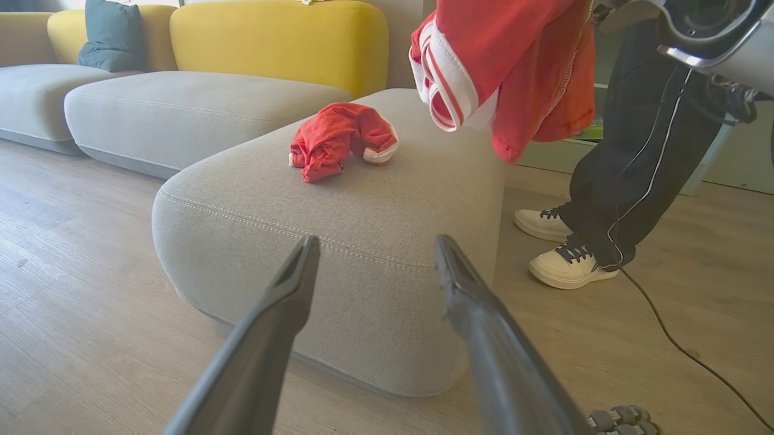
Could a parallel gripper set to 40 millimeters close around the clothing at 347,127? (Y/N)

N

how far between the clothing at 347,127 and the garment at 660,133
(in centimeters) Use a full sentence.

The 3D distance between the clothing at 347,127 and the garment at 660,133 comes to 63.4 centimeters.

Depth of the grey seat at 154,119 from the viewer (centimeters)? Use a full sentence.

In camera coordinates, the grey seat at 154,119 has a depth of 99.1 centimeters.

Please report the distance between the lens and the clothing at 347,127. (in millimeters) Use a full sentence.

From the viewpoint of this photo, the clothing at 347,127 is 448 millimeters away.

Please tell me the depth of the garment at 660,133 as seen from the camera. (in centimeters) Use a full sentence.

Seen from the camera, the garment at 660,133 lies at a depth of 58.5 centimeters.

